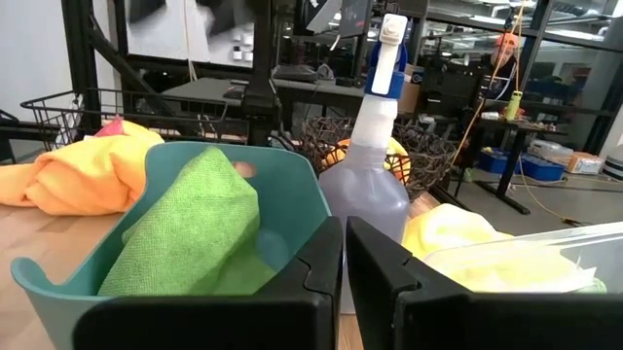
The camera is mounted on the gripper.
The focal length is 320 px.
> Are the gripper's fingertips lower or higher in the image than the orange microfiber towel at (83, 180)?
Lower
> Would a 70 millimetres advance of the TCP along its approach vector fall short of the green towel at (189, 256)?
Yes
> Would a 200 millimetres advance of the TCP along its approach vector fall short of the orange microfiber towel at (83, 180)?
Yes
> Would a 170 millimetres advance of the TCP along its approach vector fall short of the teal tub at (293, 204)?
Yes
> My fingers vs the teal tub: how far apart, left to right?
Left by 41 millimetres
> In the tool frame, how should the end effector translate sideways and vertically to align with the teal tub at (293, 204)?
Left by 41 millimetres and down by 114 millimetres
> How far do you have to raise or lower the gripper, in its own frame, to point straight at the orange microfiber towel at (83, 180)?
Down by 88 millimetres
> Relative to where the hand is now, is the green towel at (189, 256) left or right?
Left
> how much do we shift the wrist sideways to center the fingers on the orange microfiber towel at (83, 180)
Left by 308 millimetres
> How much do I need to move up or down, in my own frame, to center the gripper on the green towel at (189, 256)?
Down by 89 millimetres
